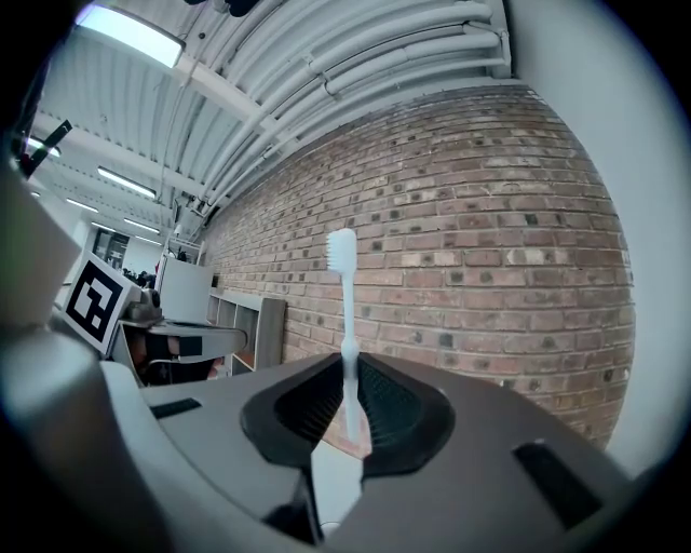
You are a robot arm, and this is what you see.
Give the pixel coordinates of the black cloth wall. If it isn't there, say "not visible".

not visible

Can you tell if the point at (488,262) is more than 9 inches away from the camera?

yes

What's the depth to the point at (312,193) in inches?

It's roughly 33.0 inches from the lens.

